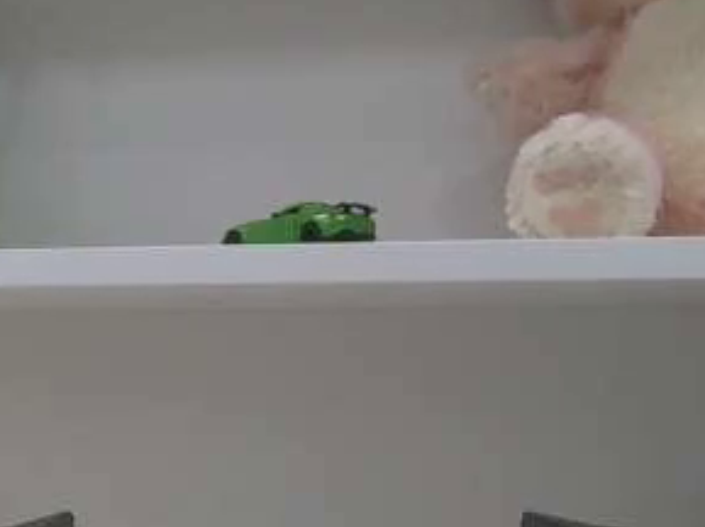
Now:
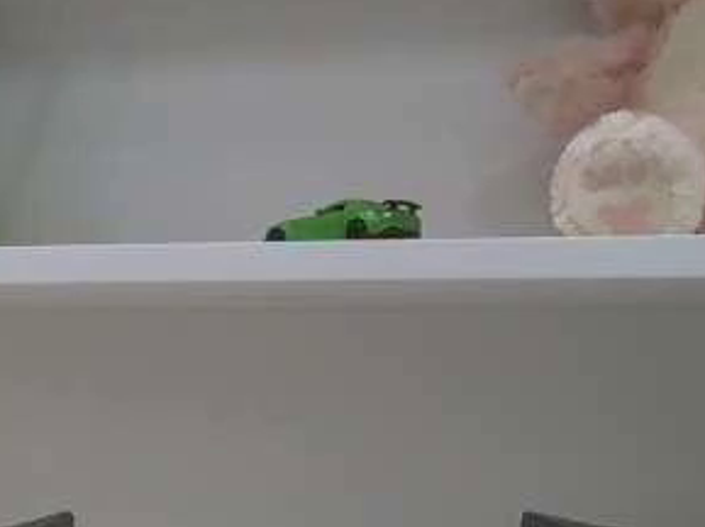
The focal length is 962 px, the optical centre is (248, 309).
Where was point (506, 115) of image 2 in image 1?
[472, 117]
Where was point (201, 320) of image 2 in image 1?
[170, 322]
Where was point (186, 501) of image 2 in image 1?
[156, 502]
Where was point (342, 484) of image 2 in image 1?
[310, 485]
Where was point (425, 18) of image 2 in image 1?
[392, 20]
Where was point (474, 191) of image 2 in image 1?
[440, 193]
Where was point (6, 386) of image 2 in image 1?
out of view
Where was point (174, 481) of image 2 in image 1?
[144, 483]
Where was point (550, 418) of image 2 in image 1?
[516, 419]
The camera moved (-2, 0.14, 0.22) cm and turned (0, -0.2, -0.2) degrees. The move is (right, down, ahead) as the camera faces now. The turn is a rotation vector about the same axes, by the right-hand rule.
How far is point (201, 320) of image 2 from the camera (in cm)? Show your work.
In image 1: (170, 322)
Lens distortion: small
Corrected for the turn = (170, 322) rotated by (0, 0.2, 0.2) degrees = (173, 322)
Parallax in x = 173 - 201 = -28 px
Pixels from centre = 173 - 248 = -75 px
Depth = (focal length * move right - pixels from centre * move ahead) / parallax = (962 * (-2) - (-75) * 0.22) / (-28) = (-1924 - (-16.5)) / (-28) = -1907.5 / (-28) = 68.1 cm
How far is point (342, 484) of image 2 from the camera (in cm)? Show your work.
In image 1: (310, 485)
Lens distortion: small
Corrected for the turn = (310, 485) rotated by (0, 0.2, 0.2) degrees = (313, 485)
Parallax in x = 313 - 342 = -29 px
Pixels from centre = 313 - 248 = 65 px
Depth = (focal length * move right - pixels from centre * move ahead) / parallax = (962 * (-2) - 65 * 0.22) / (-29) = (-1924 - 14.3) / (-29) = -1938.3 / (-29) = 66.8 cm
